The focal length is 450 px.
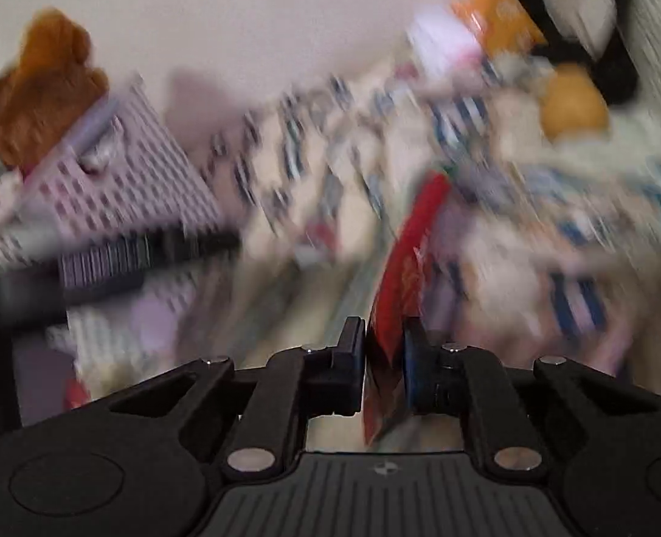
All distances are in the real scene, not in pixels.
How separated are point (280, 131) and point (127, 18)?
0.240m

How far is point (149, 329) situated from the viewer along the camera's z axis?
12.78 inches

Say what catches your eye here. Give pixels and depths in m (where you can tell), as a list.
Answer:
- red snack packet [404,269]
- striped cloth [349,165]: 0.338 m

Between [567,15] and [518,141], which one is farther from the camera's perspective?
[567,15]

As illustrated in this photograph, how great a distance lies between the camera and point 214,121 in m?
0.500

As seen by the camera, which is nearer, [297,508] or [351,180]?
[297,508]

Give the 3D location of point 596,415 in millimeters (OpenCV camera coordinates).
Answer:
(43, 26, 63)

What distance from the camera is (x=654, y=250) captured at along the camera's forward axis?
12.9cm

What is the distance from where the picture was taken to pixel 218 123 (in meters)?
0.501

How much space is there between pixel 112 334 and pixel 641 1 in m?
0.421

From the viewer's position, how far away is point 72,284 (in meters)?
0.153

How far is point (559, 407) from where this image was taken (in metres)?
0.071

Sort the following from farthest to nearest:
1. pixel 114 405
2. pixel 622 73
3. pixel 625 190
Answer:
pixel 622 73 > pixel 625 190 > pixel 114 405

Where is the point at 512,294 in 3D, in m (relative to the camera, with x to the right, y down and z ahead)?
(0.072, 0.011, 0.171)

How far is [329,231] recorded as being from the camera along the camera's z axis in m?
0.318

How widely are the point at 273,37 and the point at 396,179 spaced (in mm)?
263

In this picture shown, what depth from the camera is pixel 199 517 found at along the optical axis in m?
0.051

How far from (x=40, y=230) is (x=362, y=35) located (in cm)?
34.3
